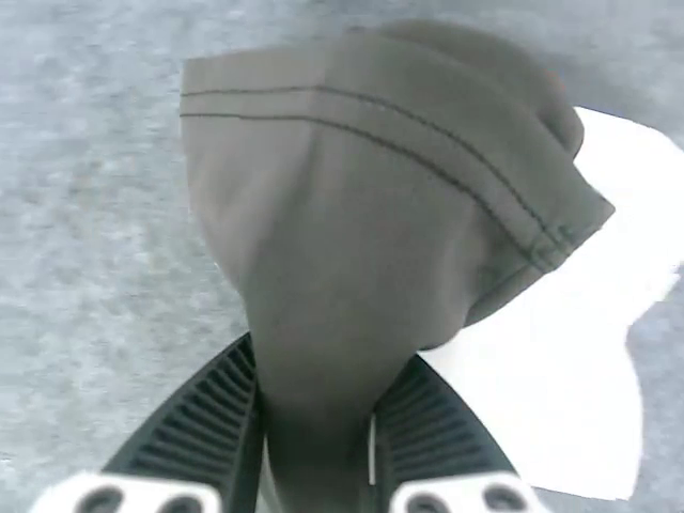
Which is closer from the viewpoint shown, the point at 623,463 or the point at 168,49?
the point at 623,463

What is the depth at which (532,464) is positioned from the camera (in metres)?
0.21

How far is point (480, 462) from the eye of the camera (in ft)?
0.28

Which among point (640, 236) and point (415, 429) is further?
point (640, 236)

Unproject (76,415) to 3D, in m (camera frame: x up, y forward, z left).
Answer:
(-0.091, 0.277, 0.159)

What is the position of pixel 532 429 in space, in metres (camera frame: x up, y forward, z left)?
(-0.073, 0.204, -0.076)

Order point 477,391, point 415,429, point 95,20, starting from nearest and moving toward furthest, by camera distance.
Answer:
point 415,429 < point 477,391 < point 95,20

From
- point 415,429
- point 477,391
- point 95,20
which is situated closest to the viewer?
point 415,429

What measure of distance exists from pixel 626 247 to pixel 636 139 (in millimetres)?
45

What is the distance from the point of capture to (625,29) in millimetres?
273

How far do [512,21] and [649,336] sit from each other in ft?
0.66

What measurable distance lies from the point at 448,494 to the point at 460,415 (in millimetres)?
24

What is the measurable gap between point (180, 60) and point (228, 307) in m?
0.14

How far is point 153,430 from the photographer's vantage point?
0.283 feet

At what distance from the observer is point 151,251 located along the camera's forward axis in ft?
0.89

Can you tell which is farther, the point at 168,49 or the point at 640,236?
the point at 168,49

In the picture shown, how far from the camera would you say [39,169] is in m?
0.27

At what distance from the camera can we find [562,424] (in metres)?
0.21

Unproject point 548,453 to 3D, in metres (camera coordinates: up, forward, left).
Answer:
(-0.084, 0.208, -0.084)

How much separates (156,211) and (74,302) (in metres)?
0.07

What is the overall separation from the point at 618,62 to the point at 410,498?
287 millimetres

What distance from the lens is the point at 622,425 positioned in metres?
0.21

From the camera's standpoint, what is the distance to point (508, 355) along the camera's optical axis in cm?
19.9
